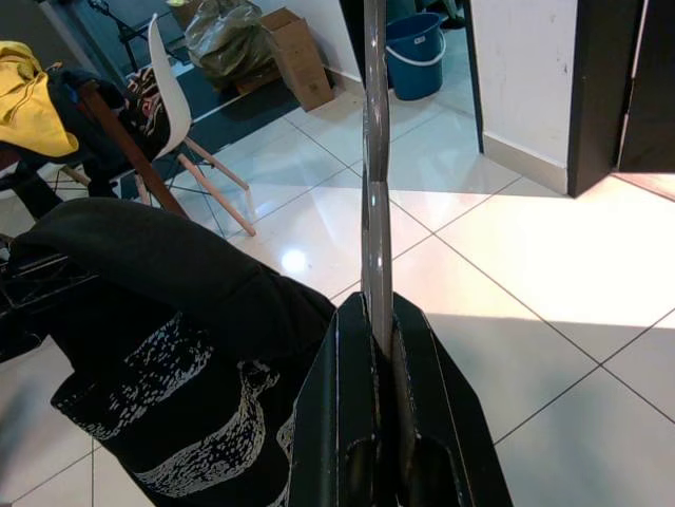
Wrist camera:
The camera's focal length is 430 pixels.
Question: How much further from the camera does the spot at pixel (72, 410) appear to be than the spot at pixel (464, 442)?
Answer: The spot at pixel (72, 410) is farther by 0.280 metres.

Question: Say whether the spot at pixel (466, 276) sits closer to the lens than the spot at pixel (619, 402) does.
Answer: No

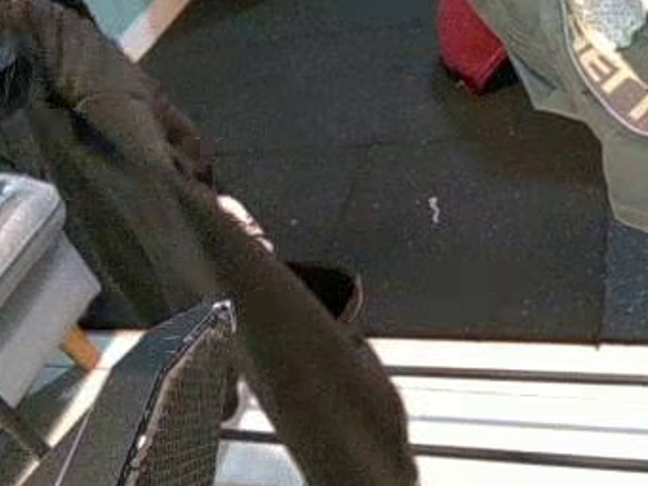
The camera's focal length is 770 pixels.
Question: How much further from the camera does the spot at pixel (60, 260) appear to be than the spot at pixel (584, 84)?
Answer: The spot at pixel (60, 260) is farther by 0.834 metres.

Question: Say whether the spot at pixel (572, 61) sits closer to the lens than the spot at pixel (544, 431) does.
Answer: Yes

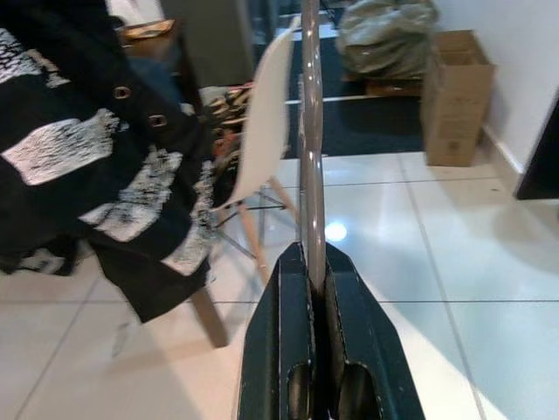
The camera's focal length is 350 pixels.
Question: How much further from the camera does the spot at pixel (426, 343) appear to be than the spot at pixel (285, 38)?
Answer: The spot at pixel (426, 343) is farther by 0.256 metres.

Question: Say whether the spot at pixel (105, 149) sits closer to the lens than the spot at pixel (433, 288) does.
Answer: Yes

